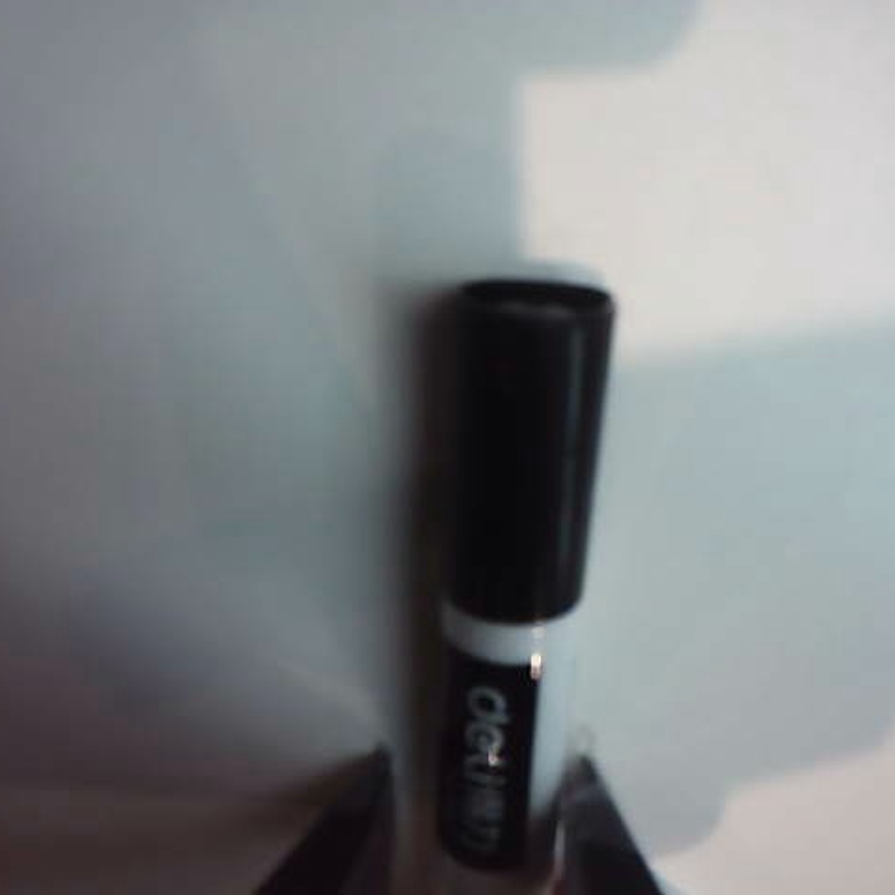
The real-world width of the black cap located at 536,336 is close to 0.013 m.
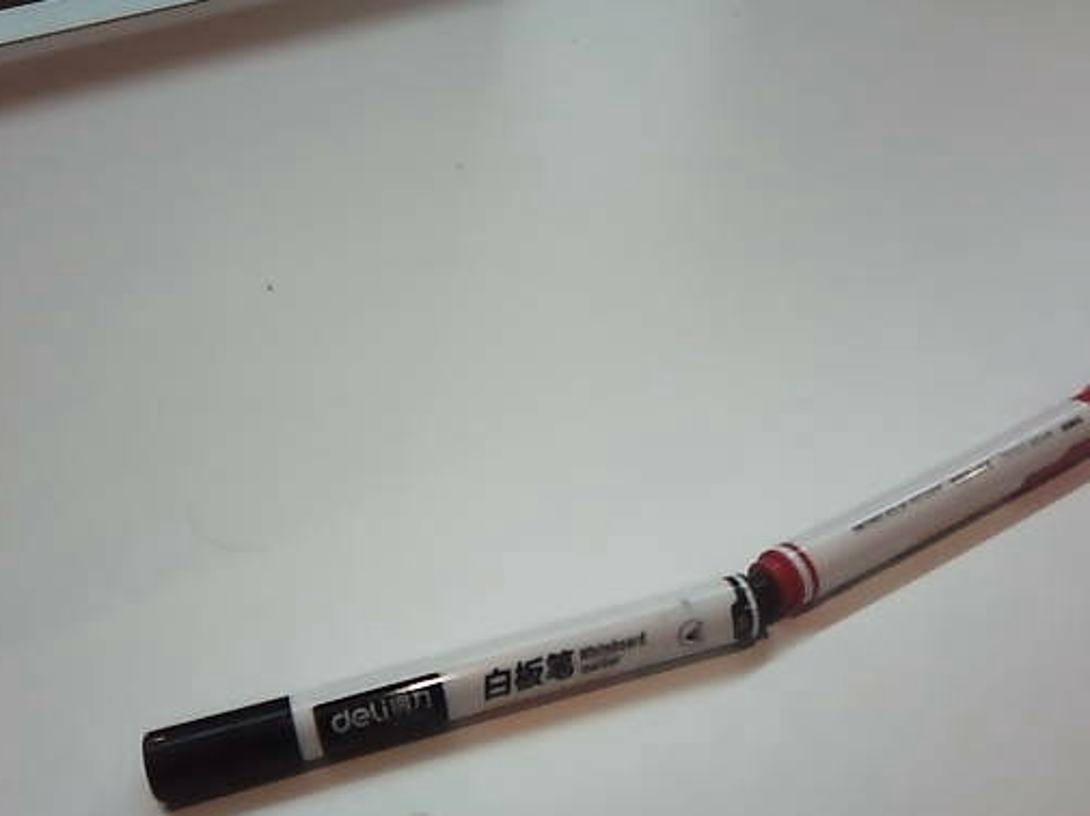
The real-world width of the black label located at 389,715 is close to 0.012 m.
